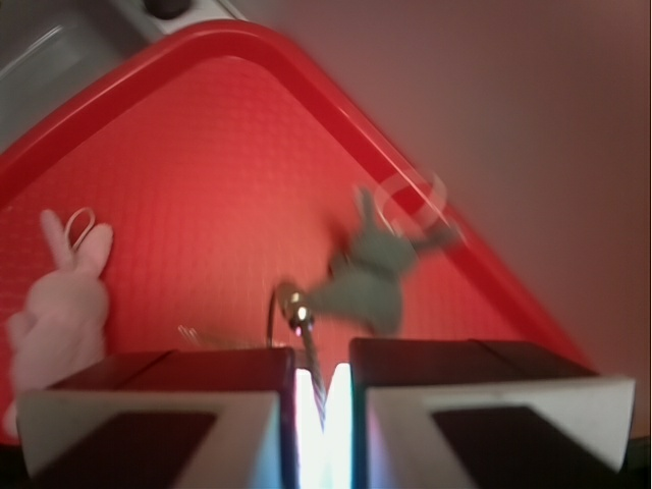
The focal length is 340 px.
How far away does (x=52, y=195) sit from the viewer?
189 mm

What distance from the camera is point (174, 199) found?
0.666ft

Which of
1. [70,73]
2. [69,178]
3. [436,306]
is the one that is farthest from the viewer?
[70,73]

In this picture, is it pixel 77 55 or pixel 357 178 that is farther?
pixel 77 55

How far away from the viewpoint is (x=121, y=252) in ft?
0.63

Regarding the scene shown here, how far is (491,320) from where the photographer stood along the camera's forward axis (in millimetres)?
236

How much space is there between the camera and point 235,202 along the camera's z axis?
21.1 cm

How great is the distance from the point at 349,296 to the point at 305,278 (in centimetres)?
3.3

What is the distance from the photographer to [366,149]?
0.22 metres

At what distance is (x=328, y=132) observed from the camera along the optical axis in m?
0.23

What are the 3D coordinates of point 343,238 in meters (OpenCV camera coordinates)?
(0.022, -0.007, 0.222)

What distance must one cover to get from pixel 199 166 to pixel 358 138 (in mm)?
104

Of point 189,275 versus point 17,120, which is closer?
point 189,275

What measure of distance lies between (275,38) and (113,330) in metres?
0.21

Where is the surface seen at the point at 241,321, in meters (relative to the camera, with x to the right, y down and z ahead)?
(-0.041, 0.043, 0.202)

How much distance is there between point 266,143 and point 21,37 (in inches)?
9.92

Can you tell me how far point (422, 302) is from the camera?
0.747 feet

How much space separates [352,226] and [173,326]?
127 millimetres

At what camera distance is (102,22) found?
8.90 inches

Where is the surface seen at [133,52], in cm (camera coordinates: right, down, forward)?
(-12.4, -13.8, 22.4)

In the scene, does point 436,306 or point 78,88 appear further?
point 78,88

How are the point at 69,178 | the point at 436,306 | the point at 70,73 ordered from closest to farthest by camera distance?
1. the point at 69,178
2. the point at 436,306
3. the point at 70,73

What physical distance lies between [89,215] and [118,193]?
0.84 inches
